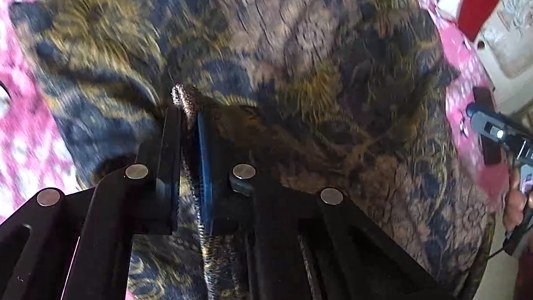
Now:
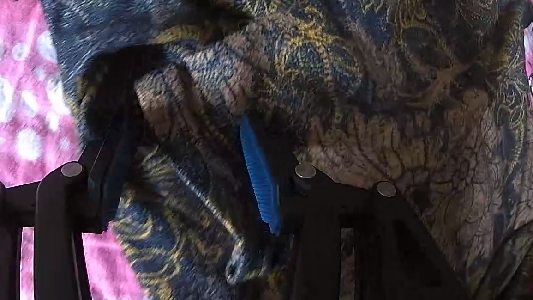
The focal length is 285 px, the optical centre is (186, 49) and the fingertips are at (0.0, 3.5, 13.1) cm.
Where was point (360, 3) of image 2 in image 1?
[279, 113]
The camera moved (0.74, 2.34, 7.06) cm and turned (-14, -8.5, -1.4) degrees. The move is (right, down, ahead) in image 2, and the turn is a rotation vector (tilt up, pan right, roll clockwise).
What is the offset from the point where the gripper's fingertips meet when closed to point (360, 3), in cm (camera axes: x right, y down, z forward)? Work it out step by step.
Same point in image 1: (279, 113)
Lens distortion: too large to triangulate
Estimated depth ~ 13.6 cm
Right of the camera ~ 9.7 cm
Down from the camera ~ -2.6 cm
From the fingertips = (right, down, depth) - fingertips = (9.7, -2.6, 13.6) - (0.0, 3.5, 13.1) = (9.7, -6.1, 0.5) cm
Between the fingers? no
